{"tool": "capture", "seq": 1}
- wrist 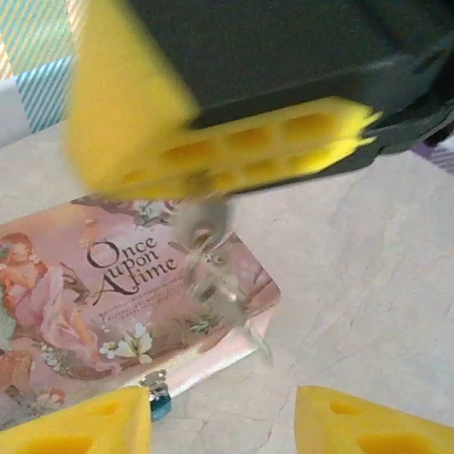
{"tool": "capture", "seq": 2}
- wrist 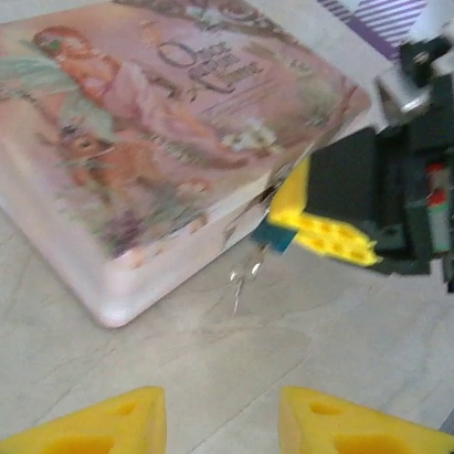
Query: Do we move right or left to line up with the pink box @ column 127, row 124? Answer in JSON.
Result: {"result": "left"}
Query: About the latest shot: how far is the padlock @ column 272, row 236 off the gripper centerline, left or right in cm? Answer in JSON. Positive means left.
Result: {"left_cm": -3.0}
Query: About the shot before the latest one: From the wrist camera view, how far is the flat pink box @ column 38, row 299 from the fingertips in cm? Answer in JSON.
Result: {"result_cm": 26.8}
